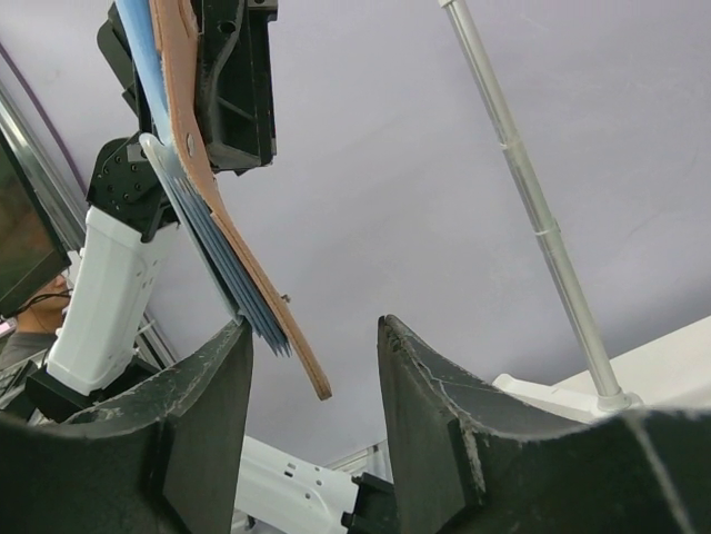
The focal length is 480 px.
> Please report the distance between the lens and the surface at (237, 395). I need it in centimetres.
11.9 cm
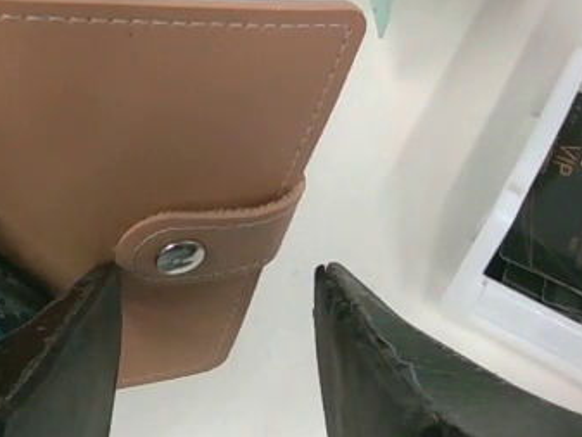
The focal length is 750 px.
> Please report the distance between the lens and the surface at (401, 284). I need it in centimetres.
42.8 cm
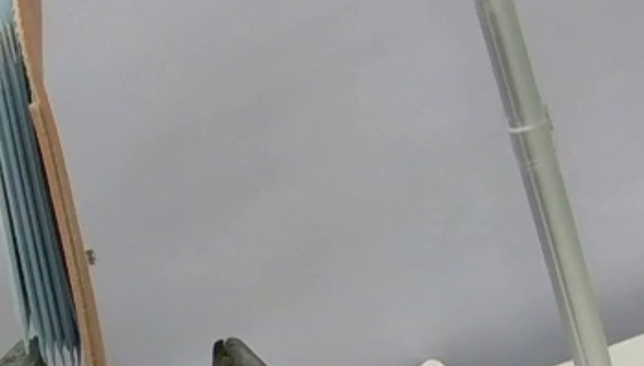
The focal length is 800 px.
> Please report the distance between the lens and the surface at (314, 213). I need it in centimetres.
72.7 cm
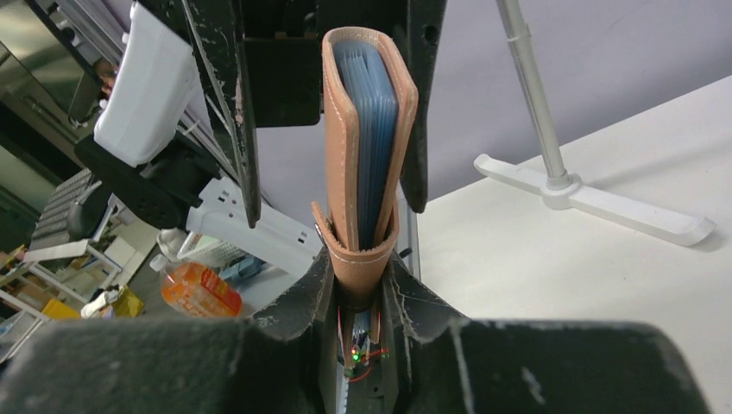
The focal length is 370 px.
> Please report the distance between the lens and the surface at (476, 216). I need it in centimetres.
62.9 cm
